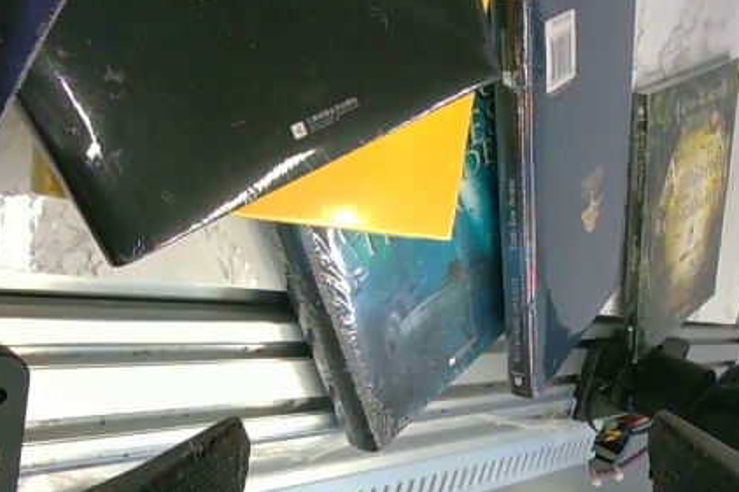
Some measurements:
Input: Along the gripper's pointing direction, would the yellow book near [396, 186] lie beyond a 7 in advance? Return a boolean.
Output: False
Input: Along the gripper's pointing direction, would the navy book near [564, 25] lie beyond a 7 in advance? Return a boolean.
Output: True
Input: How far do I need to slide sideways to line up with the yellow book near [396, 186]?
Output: About 0.7 in left, I think.
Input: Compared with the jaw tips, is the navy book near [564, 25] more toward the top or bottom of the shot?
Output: The navy book near [564, 25] is nearer the top of the shot than the jaw tips.
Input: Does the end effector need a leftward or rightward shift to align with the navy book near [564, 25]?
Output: The answer is right.
